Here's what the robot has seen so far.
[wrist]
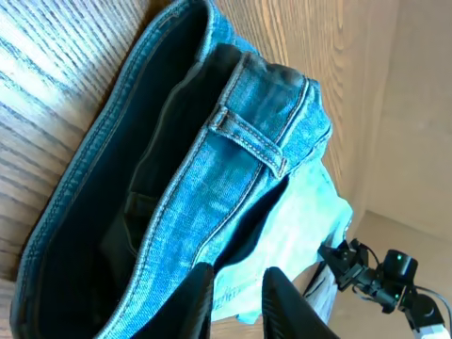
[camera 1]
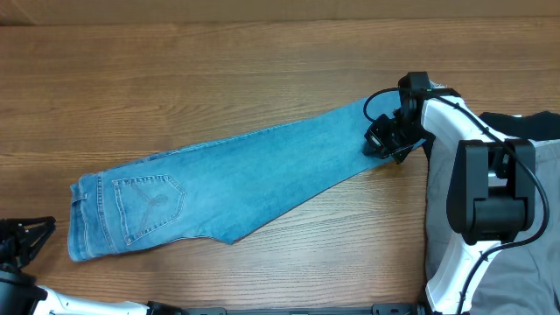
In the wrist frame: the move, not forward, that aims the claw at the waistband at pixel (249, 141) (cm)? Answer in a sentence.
Shift 0.5 cm right and 2.0 cm up.
